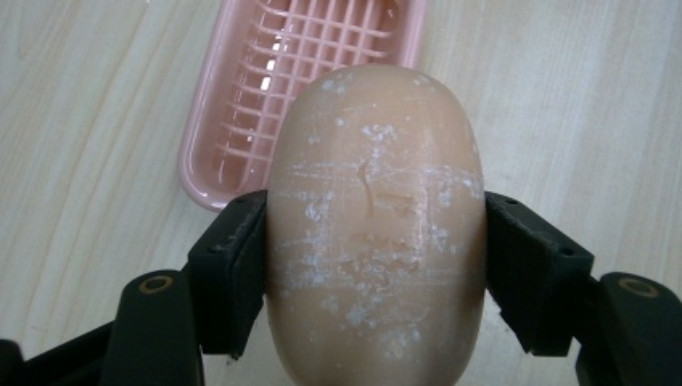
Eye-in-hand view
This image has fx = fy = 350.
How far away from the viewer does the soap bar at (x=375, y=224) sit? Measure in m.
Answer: Maybe 0.074 metres.
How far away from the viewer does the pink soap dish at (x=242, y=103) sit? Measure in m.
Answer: Maybe 0.159 metres.
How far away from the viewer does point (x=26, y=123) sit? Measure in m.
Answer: Maybe 0.178 metres.
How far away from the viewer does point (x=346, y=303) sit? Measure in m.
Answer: Maybe 0.073 metres.
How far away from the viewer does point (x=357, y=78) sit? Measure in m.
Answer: Maybe 0.085 metres.
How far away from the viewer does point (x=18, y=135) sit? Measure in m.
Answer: Maybe 0.178 metres.
